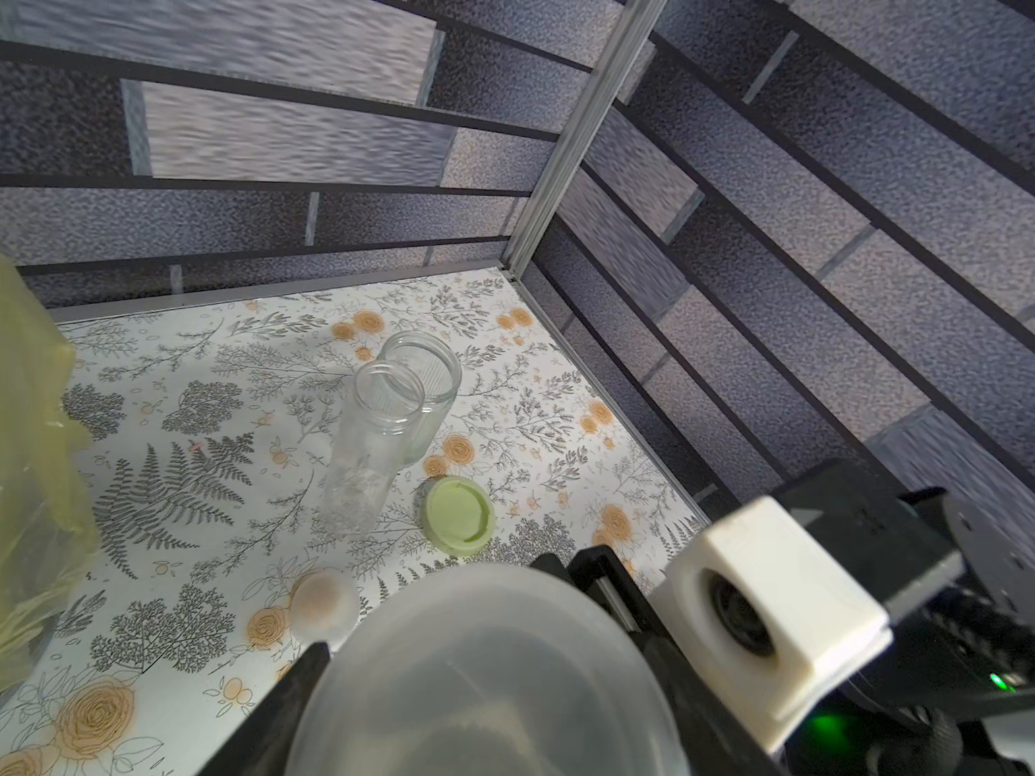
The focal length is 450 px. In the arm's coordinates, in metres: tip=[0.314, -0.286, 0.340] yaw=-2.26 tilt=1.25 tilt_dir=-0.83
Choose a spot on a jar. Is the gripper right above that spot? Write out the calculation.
Jar: pixel (382, 394)
Where the gripper would land: (482, 658)
Error right in the picture ≈ -0.015 m
Error up in the picture ≈ 0.195 m
Picture right, in the arm's axes = (cos(yaw), sin(yaw)) = (cos(-2.26), sin(-2.26)) = (-0.636, -0.772)
Picture up, in the arm's axes = (-sin(yaw), cos(yaw)) = (0.772, -0.636)
Move = error right × picture right + error up × picture up = -0.015 × (-0.636, -0.772) + 0.195 × (0.772, -0.636) = (0.160, -0.112) m
Goal = tip + move = (0.314, -0.286) + (0.160, -0.112) = (0.474, -0.398) m
Distance to move = √(0.160² + (-0.112)²) = 0.195 m
Lined up (within 0.02 m)? 0.195 ≥ 0.02, so no
